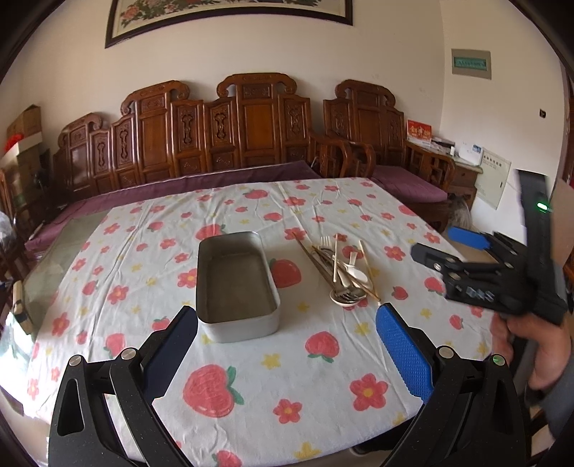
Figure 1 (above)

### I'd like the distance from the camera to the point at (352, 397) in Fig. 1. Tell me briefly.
23.0 centimetres from the camera.

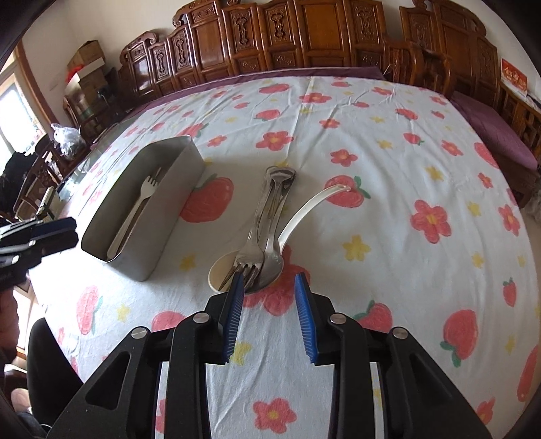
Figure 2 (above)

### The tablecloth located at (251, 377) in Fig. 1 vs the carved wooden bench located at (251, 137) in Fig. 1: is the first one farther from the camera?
No

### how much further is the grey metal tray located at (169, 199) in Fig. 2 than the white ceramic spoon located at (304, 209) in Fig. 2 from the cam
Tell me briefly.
Just about 4.1 centimetres.

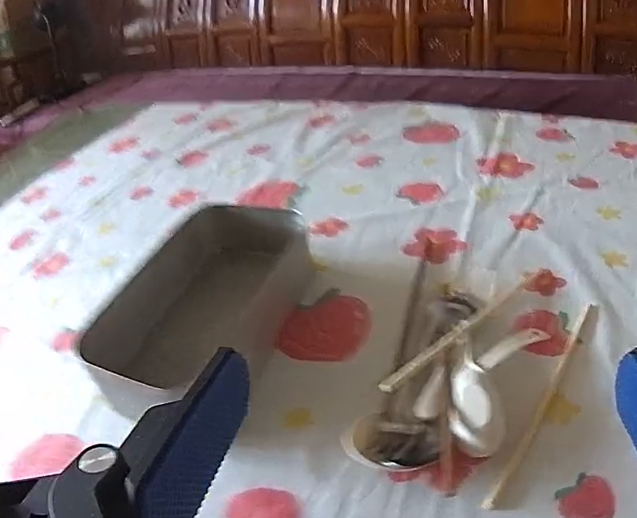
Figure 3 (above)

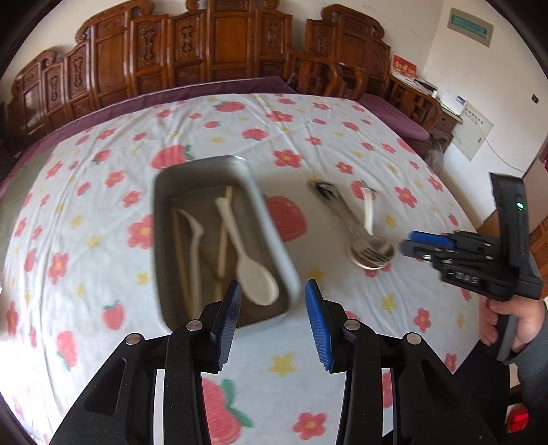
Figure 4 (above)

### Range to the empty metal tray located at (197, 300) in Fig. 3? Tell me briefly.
I'd say 44.7 centimetres.

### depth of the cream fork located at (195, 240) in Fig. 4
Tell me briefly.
22.9 centimetres, roughly.

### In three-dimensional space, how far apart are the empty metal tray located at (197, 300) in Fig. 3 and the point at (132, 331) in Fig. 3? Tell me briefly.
Close to 6.9 centimetres.

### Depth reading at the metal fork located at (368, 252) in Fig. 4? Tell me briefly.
24.8 centimetres.

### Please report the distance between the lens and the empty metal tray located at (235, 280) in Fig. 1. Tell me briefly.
It's roughly 40.3 centimetres from the lens.

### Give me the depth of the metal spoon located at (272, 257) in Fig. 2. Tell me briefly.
Close to 17.6 centimetres.

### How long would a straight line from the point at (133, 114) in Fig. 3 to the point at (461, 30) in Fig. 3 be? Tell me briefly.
About 87.5 centimetres, straight-line.

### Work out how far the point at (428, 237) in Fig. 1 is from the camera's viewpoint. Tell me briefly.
It's roughly 53.1 centimetres from the lens.

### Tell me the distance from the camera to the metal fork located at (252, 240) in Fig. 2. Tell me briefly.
The depth is 19.2 centimetres.

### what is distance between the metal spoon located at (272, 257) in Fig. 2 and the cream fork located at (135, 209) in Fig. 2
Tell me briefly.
I'd say 22.5 centimetres.

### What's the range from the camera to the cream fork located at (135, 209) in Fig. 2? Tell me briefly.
Estimated at 26.3 centimetres.

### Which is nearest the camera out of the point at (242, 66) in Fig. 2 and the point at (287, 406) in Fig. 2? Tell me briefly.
The point at (287, 406) in Fig. 2 is closer.

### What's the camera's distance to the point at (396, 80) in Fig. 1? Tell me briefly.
That's 125.5 centimetres.

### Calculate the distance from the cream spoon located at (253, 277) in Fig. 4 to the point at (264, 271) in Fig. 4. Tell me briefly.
Straight line: 1.4 centimetres.

